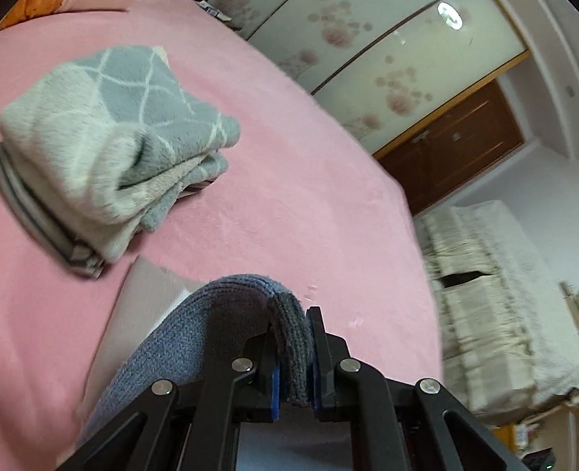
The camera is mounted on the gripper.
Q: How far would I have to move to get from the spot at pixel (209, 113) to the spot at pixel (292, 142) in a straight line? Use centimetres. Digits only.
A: 45
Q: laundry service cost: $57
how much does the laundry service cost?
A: the laundry service costs $57.
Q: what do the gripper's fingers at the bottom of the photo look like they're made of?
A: they look like black plastic with metal screws in them.
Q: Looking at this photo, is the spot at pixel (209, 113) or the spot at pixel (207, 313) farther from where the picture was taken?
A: spot at pixel (209, 113)
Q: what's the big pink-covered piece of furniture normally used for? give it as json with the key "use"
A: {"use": "sleeping"}
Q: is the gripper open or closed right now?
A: it looks closed, with a bit of fabric pinched between its fingers.
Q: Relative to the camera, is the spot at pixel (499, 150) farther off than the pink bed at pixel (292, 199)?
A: Yes
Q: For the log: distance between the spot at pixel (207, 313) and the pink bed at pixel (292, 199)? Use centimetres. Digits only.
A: 40
